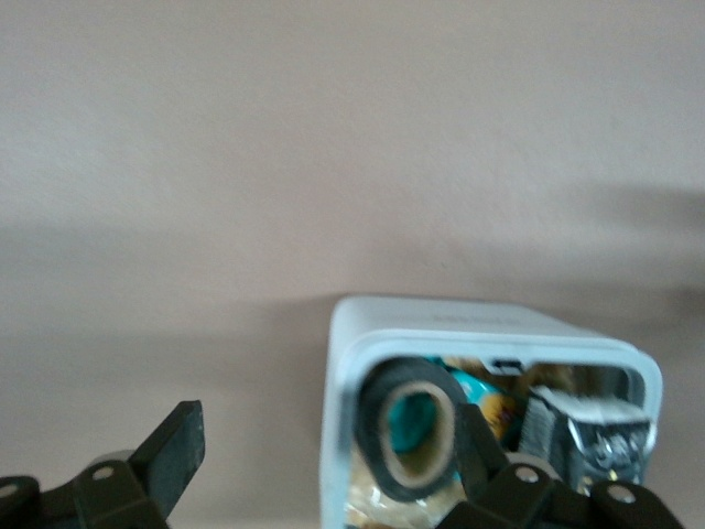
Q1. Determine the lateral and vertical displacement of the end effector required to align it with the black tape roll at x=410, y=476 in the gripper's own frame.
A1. Move 34 mm right and 31 mm down.

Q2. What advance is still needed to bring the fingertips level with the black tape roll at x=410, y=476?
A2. Around 21 mm to go.

